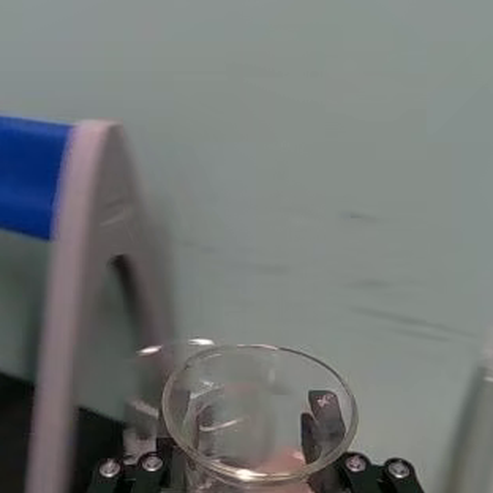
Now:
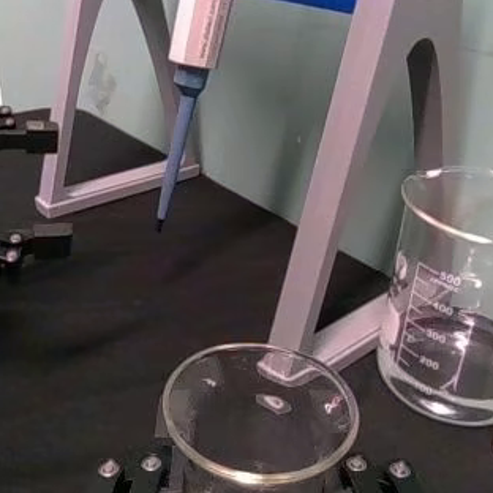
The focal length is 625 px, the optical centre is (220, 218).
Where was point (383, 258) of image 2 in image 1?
[125, 415]
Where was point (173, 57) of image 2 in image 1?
out of view
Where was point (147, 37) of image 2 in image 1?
out of view
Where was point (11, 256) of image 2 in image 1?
out of view
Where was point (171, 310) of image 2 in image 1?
out of view
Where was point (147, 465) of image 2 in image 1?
on the gripper
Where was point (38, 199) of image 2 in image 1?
out of view
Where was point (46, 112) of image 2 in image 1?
out of view
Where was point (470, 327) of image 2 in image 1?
hidden
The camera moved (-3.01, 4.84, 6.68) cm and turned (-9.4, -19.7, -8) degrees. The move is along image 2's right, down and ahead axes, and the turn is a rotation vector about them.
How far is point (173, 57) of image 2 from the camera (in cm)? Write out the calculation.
Same point in image 1: out of view, so can't triangulate
Estimated depth ≈ 35.8 cm
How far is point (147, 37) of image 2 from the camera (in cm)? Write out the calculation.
Same point in image 1: out of view, so can't triangulate
Estimated depth ≈ 54.2 cm
